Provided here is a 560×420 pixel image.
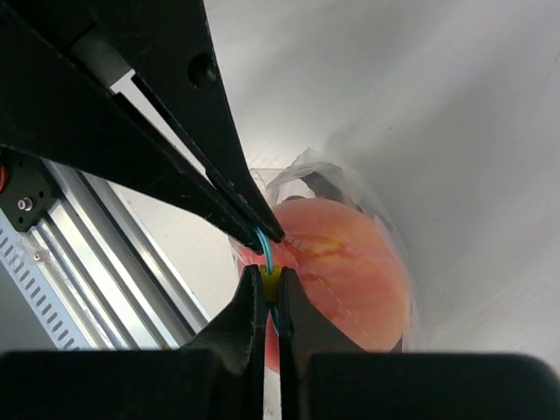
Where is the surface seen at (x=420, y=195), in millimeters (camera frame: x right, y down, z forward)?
(99, -10, 294)

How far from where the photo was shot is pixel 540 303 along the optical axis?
273mm

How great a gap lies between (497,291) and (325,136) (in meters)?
0.163

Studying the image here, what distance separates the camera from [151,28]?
0.078m

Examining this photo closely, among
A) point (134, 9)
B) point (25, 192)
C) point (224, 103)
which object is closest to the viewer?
point (134, 9)

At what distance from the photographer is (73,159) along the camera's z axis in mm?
88

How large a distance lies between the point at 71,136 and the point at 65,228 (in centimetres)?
37.0

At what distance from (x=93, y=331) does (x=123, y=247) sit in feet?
0.311

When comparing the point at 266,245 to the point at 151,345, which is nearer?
the point at 266,245

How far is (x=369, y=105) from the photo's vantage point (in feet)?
0.992

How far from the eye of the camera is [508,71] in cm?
27.1

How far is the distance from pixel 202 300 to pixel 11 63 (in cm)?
31.6

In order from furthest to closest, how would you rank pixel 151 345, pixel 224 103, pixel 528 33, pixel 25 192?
pixel 25 192
pixel 151 345
pixel 528 33
pixel 224 103

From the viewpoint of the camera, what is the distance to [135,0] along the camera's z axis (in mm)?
71

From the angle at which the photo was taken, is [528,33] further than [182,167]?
Yes

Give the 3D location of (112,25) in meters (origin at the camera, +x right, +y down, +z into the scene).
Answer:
(-0.029, -0.032, 0.072)

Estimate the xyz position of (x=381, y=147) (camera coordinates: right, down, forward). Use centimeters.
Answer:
(7.3, -4.5, 30.2)

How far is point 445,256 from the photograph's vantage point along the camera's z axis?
29.1cm

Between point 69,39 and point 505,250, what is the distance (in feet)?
0.928

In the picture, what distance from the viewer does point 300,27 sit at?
0.316 meters

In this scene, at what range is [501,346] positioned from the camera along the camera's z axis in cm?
28.3

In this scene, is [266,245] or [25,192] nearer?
[266,245]

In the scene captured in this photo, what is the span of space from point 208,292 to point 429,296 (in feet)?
0.593
